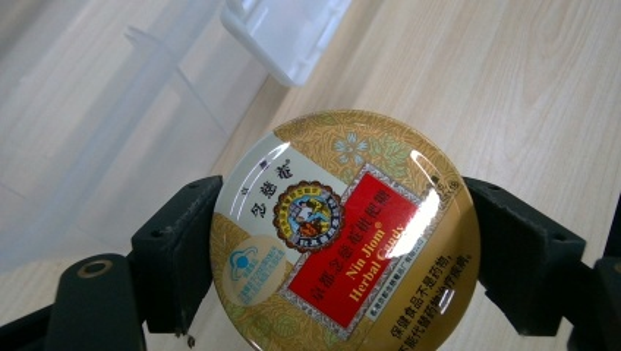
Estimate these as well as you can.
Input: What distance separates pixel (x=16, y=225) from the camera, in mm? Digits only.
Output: 194
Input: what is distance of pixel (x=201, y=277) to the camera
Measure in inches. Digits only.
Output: 3.1
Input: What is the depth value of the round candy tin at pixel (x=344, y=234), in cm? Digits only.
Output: 7.8
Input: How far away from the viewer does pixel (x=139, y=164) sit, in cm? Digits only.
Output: 20.2
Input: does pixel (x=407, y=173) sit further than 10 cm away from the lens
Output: no
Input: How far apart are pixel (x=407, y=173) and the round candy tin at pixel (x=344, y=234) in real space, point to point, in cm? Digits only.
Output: 2.2
